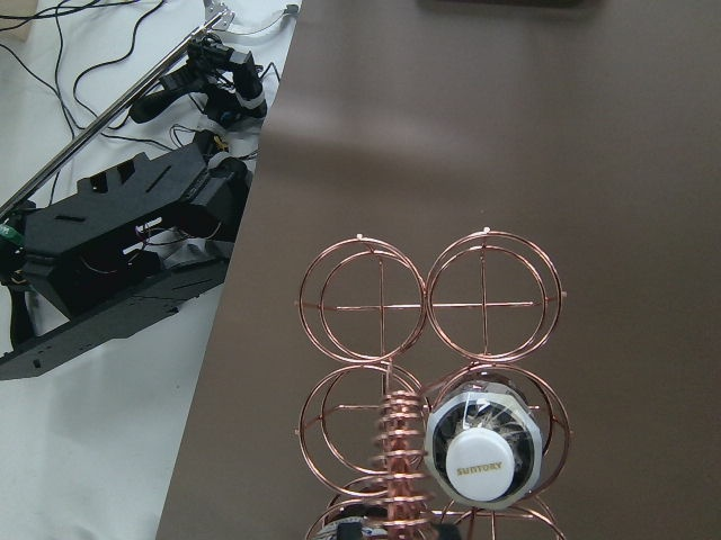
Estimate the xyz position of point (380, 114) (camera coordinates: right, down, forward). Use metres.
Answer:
(0.023, -0.188, 0.620)

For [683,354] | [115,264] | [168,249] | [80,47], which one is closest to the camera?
[683,354]

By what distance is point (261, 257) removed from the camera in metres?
0.640

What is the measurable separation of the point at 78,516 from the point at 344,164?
657 millimetres

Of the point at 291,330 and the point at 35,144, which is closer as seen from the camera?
the point at 291,330

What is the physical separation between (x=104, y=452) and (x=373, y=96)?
647 mm

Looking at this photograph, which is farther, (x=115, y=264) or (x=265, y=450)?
(x=115, y=264)

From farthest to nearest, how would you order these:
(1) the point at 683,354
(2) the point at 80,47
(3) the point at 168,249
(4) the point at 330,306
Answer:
(2) the point at 80,47
(3) the point at 168,249
(4) the point at 330,306
(1) the point at 683,354

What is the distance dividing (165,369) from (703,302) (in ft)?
2.254

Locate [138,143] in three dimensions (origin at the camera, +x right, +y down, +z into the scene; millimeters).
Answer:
(-351, -204, 824)

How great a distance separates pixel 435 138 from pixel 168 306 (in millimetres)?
425

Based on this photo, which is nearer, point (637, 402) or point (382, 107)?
point (637, 402)

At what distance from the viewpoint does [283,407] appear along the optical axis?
0.614 m

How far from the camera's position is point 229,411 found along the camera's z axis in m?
0.630

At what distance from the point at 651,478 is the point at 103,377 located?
2.423ft

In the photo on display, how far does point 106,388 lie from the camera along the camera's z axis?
79.7 centimetres

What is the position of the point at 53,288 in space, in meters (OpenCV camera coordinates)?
(-0.365, 0.018, 0.620)

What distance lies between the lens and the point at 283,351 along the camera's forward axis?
621 millimetres

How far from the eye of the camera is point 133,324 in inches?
28.99

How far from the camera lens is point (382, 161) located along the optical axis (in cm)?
61.3

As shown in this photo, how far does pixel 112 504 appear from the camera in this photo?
0.770 meters

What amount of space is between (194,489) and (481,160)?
515 mm

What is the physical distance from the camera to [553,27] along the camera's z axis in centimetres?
57.9
